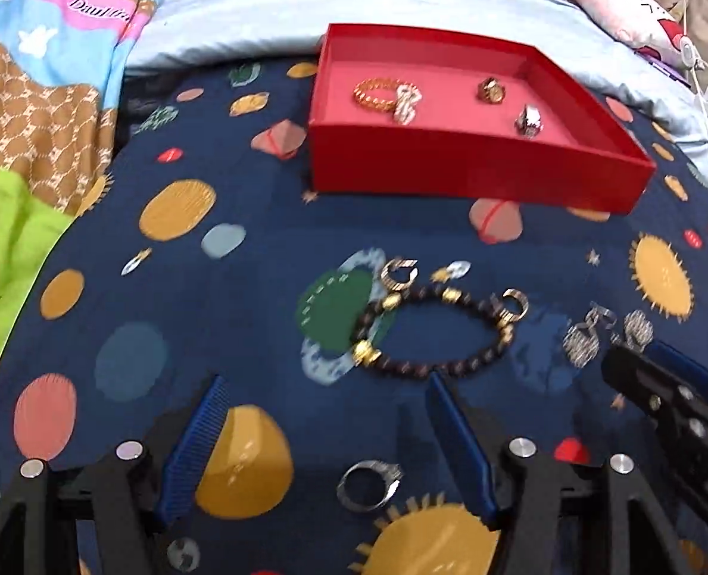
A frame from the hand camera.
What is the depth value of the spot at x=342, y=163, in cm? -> 19.9 cm, roughly.
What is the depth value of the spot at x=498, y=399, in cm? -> 14.9 cm, roughly.
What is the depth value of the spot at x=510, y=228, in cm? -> 20.9 cm, roughly.
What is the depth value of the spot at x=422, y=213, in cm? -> 21.2 cm, roughly.
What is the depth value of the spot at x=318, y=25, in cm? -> 34.3 cm, roughly.
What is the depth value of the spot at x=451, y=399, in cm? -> 10.0 cm, roughly.
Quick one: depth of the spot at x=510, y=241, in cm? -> Looks like 20.2 cm.
